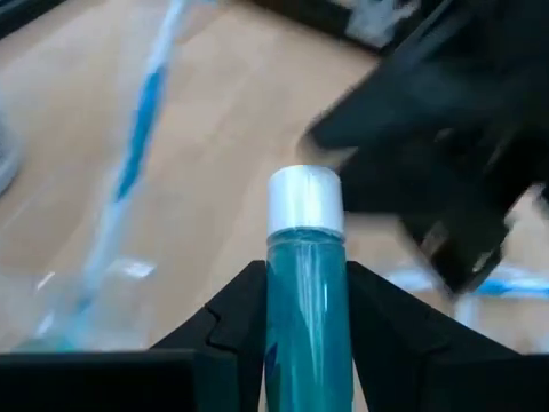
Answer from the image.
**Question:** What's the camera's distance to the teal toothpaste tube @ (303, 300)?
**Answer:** about 3.5 inches

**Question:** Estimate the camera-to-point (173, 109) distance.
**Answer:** about 12.0 inches

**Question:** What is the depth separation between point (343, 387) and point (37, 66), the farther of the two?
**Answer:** about 8.2 inches

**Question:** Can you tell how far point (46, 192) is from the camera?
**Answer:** about 9.3 inches

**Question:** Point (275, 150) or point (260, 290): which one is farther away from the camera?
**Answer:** point (275, 150)

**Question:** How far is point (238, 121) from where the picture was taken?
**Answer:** about 12.4 inches

